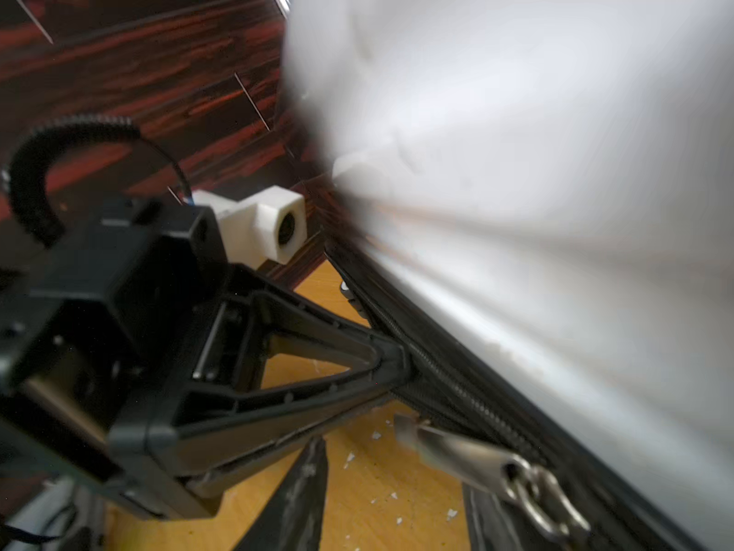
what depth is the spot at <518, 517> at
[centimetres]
6.4 centimetres.
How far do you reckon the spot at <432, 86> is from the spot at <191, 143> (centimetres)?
66.9 centimetres.
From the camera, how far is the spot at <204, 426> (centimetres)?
8.3 centimetres.
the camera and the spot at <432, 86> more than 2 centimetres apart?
Yep.
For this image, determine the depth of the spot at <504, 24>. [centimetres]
3.7 centimetres.
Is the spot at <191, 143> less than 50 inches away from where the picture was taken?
Yep.
